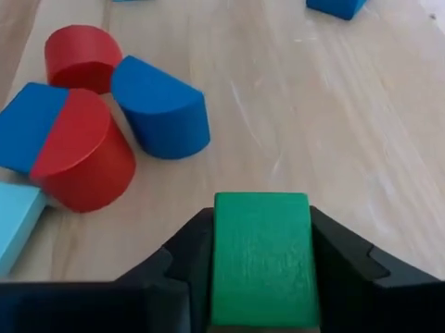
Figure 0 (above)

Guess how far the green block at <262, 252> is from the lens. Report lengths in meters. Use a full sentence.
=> Measured from the camera, the green block at <262, 252> is 0.08 m away.
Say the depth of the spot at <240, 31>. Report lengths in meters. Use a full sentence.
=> The spot at <240, 31> appears at a camera distance of 0.15 m.
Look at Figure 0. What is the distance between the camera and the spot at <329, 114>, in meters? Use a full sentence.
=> The spot at <329, 114> is at a depth of 0.12 m.
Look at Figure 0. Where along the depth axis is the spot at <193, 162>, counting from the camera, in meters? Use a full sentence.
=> The depth of the spot at <193, 162> is 0.12 m.
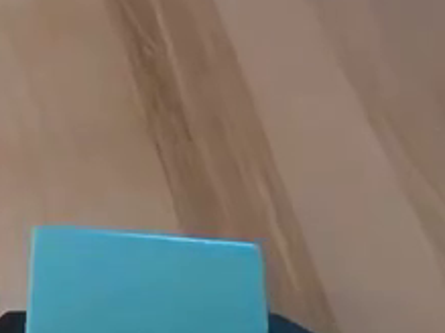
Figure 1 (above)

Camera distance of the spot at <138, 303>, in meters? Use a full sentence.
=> The range from the camera to the spot at <138, 303> is 0.09 m.
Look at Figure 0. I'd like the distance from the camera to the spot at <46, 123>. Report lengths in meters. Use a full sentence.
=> From where the picture was taken, the spot at <46, 123> is about 0.10 m away.
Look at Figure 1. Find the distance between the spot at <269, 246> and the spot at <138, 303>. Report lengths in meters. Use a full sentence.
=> The estimated distance from the spot at <138, 303> to the spot at <269, 246> is 0.04 m.
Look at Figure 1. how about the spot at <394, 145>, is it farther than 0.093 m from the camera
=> Yes
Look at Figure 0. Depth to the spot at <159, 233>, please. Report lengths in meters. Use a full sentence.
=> In camera coordinates, the spot at <159, 233> has a depth of 0.10 m.
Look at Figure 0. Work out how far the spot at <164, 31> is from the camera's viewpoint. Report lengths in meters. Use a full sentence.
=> The depth of the spot at <164, 31> is 0.15 m.
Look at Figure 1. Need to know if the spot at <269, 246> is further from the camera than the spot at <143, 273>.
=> Yes
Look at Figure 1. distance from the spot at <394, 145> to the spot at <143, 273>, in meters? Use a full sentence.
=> A string stretched from the spot at <394, 145> to the spot at <143, 273> would measure 0.07 m.
